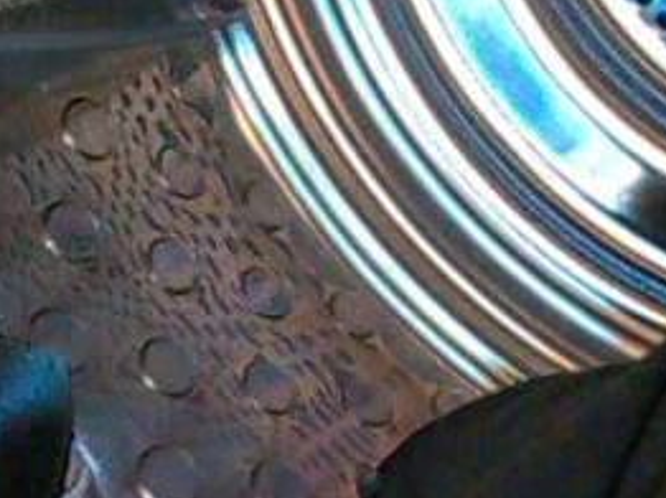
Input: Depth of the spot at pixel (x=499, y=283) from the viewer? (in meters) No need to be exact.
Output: 0.46m
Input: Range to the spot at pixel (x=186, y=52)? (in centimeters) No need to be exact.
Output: 43cm
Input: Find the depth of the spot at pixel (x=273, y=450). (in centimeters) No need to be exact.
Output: 39cm
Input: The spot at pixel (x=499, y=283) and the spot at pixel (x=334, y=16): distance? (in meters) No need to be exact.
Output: 0.14m
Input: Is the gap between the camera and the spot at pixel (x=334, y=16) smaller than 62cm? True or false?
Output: true
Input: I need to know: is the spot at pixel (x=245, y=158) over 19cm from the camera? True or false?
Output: true
